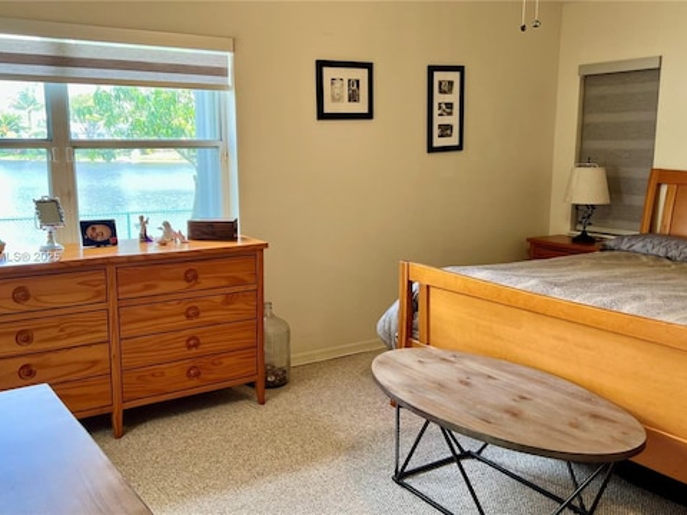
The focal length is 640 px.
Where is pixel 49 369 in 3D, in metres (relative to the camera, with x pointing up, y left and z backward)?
(-0.47, 1.22, -2.65)

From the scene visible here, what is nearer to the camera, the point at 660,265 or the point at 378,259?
the point at 660,265

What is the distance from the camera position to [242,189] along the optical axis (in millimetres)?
3549

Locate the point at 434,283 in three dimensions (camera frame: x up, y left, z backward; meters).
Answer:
(-0.12, -0.42, -2.96)

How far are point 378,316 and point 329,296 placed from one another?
42 cm

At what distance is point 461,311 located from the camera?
2845mm

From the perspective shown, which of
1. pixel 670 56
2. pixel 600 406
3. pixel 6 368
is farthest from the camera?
pixel 670 56

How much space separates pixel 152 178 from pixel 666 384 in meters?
2.58

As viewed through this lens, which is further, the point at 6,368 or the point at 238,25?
the point at 238,25

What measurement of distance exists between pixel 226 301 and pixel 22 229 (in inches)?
41.0

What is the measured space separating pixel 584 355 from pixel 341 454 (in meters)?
1.07

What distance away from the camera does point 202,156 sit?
3537 millimetres

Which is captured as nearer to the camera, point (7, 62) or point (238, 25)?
point (7, 62)

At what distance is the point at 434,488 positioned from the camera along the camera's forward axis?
243cm

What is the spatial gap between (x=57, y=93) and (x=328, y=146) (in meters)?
1.49

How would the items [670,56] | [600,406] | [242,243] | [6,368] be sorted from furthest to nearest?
[670,56], [242,243], [6,368], [600,406]

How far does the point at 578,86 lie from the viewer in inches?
182

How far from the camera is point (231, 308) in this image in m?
3.08

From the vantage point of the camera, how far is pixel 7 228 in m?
3.02

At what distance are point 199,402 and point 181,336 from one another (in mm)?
476

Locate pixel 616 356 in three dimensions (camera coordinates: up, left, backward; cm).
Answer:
(-34, -94, -224)

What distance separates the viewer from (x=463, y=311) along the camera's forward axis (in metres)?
2.84

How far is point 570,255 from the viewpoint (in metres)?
4.07
